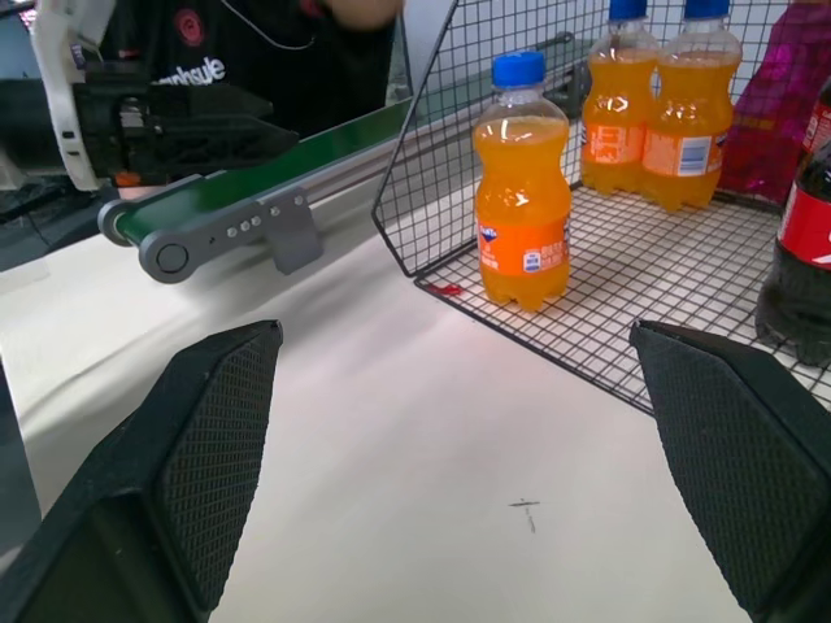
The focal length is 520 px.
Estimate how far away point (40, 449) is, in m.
0.32
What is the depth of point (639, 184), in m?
0.46
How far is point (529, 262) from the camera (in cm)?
33.0
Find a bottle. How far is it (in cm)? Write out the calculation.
Location: (522, 196)
Edges: (517, 52), (527, 312)
Span in pixels = √((527 − 517)² + (312 − 52)²) = 260 px
Real span ≈ 16.2 cm
Depth = focal length × real span ÷ span in pixels = 520 × 16.2 ÷ 260 = 32.4 cm
